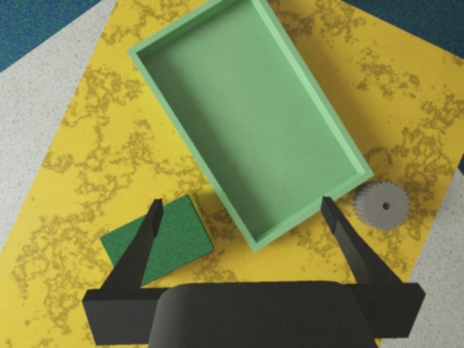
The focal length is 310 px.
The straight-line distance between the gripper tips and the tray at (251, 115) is 17.4 cm.
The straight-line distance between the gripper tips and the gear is 20.1 cm.
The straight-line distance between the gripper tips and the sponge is 14.2 cm.
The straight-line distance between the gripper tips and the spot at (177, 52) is 21.8 cm.
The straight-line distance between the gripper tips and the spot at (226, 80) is 19.2 cm.
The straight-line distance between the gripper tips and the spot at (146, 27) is 24.9 cm.
